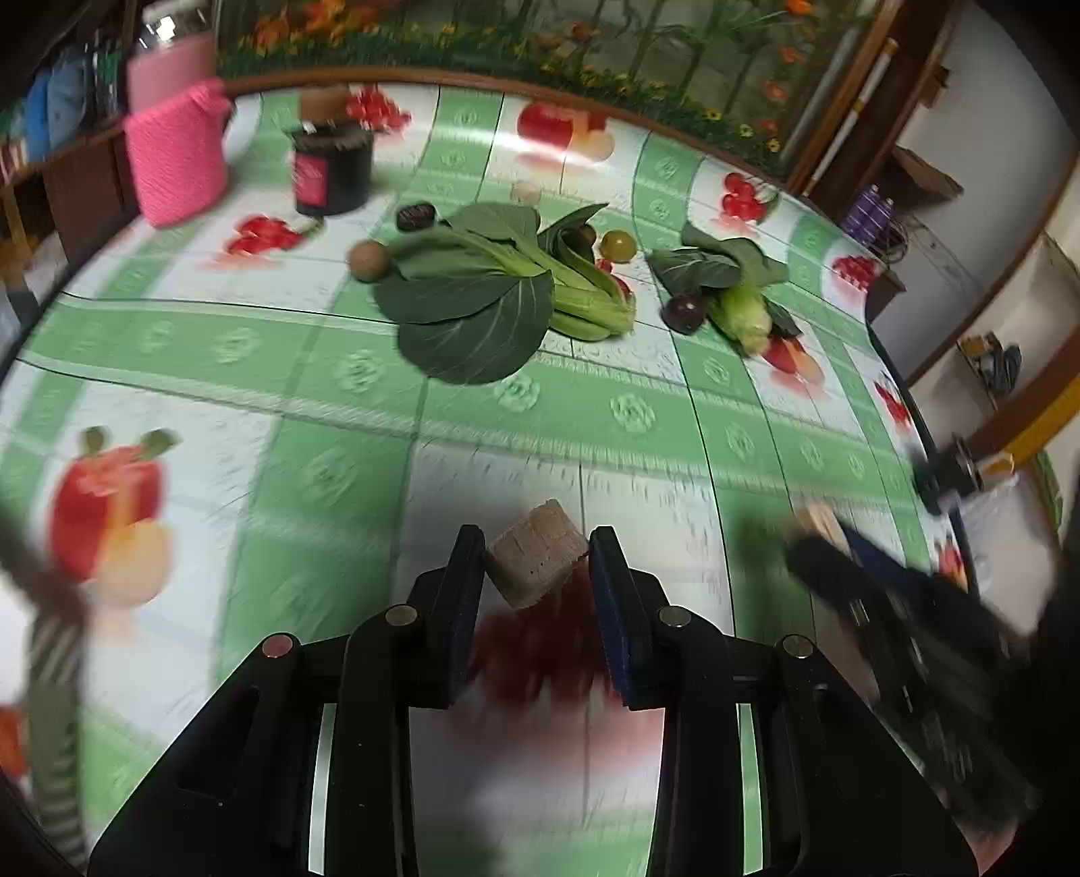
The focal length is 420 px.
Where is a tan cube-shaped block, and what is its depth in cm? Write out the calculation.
Location: (537, 560)
Opposite edges: (495, 586), (575, 523)
Span in the image = sqrt((575 - 495)^2 + (586 - 523)^2) = 102 px
Actual span ≈ 2.7 cm
Distance = focal length * actual span / span in the image = 420 * 2.7 / 102 = 11.1 cm
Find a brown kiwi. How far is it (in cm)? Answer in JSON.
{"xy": [368, 260], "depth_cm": 18.7}
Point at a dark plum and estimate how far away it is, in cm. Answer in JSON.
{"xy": [684, 312], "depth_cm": 23.7}
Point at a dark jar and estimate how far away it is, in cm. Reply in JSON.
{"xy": [333, 169], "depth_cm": 19.8}
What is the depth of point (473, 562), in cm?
10.2
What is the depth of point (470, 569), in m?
0.097
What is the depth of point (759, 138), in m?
0.851
